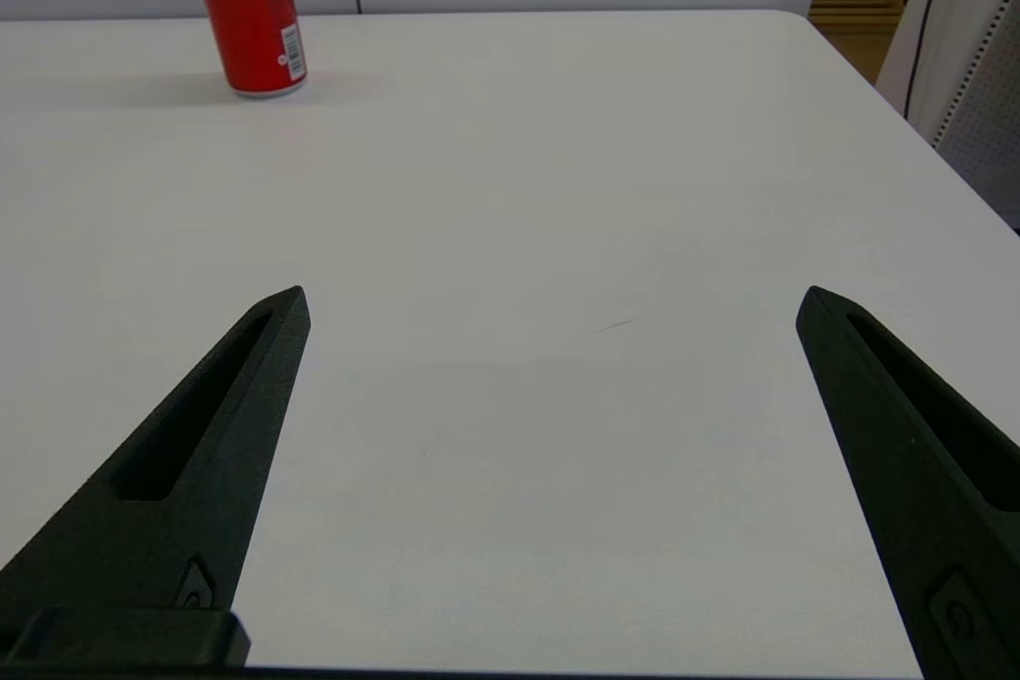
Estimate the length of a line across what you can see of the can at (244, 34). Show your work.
Physical size ≈ 5.9 cm
Endpoints: (215, 40), (298, 24)
Apparent size = √((298 - 215)² + (40 - 24)²) = 85 px
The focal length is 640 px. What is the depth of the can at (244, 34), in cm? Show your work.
Depth = focal length × physical size / apparent size = 640 × 5.9 / 85 = 44.4 cm
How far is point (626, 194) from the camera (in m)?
0.389
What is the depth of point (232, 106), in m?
0.474
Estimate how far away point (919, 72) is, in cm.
117.3
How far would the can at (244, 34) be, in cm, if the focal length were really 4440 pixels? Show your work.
Depth = focal length × physical size / apparent size = 4440 × 5.9 / 85 = 308.2 cm
